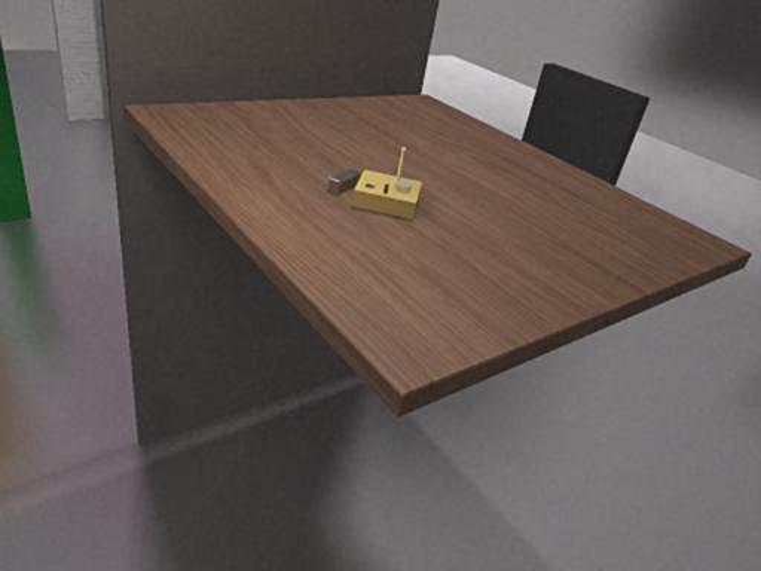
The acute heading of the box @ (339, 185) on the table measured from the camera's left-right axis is 60°.
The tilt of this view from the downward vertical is 58°.
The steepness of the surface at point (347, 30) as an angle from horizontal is 90°.
